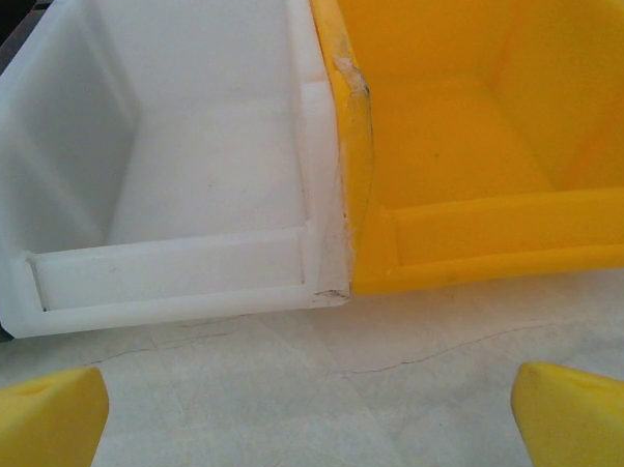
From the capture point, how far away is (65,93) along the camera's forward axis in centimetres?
17.3

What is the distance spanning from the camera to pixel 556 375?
0.08 metres

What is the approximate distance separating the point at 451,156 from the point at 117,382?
19.2 centimetres

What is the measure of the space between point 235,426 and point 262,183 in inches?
4.75

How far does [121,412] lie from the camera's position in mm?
148

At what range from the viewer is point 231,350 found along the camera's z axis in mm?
161

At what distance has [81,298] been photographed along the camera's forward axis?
13.5 cm

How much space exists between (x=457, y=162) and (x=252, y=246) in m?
0.13

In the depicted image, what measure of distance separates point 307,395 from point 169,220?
112mm

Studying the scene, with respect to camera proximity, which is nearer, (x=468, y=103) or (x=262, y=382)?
(x=262, y=382)

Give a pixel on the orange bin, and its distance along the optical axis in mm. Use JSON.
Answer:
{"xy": [492, 232], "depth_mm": 136}

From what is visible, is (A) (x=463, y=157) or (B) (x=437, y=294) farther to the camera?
(A) (x=463, y=157)

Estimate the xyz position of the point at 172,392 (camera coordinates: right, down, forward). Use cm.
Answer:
(-5.3, 6.0, 15.2)

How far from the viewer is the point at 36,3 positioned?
0.627ft

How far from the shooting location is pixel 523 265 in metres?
0.14

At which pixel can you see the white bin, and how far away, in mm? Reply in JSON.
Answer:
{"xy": [172, 267], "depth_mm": 136}

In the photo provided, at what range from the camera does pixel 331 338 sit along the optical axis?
16.2cm

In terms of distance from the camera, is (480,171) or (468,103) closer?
(480,171)

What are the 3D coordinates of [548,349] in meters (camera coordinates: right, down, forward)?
(0.089, 0.044, 0.155)
